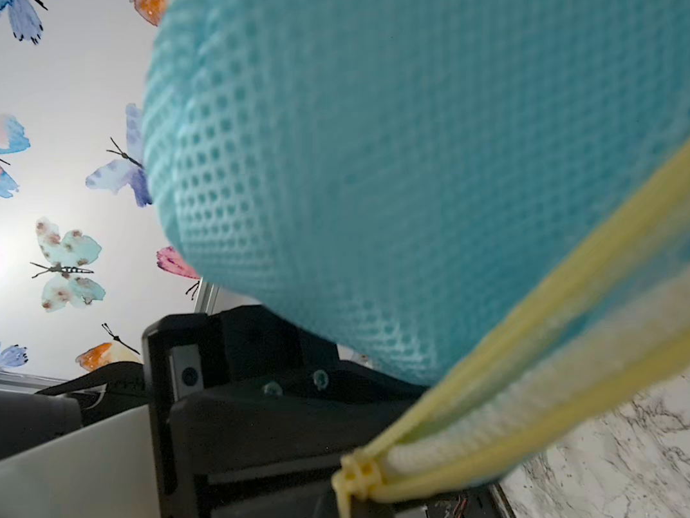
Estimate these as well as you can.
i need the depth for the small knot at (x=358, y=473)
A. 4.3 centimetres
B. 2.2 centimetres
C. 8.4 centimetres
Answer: C
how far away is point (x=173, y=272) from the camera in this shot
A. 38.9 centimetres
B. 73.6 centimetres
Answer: B
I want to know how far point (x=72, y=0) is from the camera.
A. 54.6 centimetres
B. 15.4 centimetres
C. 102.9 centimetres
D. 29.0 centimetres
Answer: A
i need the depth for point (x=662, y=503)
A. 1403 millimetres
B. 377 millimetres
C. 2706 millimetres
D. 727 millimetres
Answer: B
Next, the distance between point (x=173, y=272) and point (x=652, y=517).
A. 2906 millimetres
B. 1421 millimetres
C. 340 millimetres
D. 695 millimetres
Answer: D
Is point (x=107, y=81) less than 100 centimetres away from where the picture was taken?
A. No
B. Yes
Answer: B
